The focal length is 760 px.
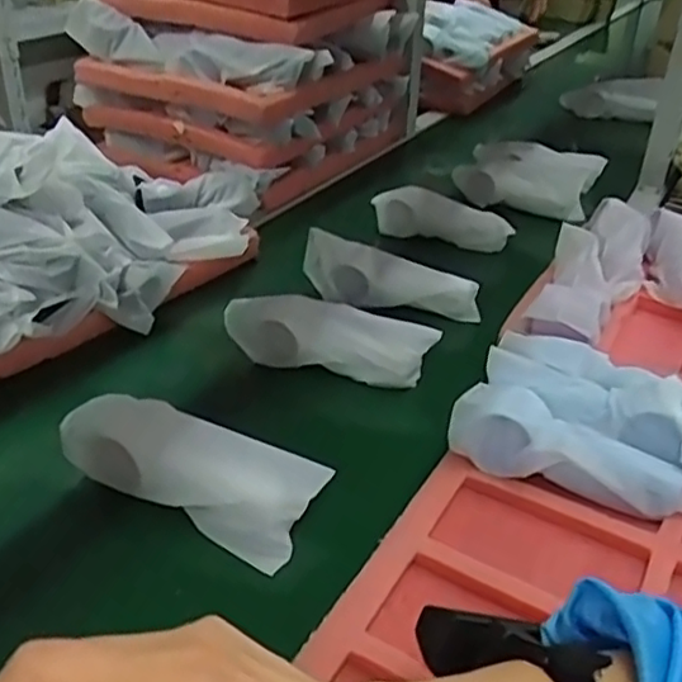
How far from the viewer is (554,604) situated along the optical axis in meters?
0.48

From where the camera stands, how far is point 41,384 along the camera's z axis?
0.74m

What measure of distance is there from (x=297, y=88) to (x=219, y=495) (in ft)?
2.11

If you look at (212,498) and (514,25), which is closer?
(212,498)

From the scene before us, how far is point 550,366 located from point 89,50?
821mm

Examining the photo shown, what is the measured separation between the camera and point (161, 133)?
1.08m

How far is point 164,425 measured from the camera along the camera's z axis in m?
0.56

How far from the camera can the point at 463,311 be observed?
2.681 ft

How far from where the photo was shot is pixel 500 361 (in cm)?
61.7

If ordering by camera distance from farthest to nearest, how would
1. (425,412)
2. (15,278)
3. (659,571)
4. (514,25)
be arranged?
(514,25) > (425,412) > (15,278) > (659,571)

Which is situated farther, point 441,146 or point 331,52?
point 441,146

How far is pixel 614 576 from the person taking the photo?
1.740 ft

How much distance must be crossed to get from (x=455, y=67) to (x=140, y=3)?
577 millimetres

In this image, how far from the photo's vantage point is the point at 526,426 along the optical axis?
0.56m

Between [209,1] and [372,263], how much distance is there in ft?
1.56

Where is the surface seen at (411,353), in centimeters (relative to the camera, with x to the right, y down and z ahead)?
(6.4, 1.1, 69.4)

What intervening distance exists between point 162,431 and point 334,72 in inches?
27.09

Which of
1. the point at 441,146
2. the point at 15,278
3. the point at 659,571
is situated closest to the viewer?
the point at 659,571

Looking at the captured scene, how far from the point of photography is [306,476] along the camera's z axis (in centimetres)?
54.4

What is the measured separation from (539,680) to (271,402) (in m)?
0.48

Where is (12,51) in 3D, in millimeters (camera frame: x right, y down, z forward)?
(-1074, -945, 2465)

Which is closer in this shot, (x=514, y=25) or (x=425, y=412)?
(x=425, y=412)

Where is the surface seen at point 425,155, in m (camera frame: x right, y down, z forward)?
(0.150, -0.330, 1.347)
